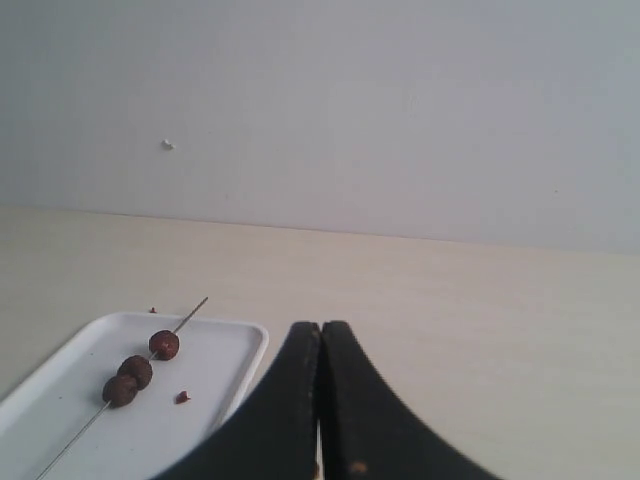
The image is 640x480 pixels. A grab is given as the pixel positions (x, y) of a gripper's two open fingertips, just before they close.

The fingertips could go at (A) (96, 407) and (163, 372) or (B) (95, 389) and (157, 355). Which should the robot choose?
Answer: A

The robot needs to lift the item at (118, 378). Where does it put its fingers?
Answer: [[103, 372], [162, 395]]

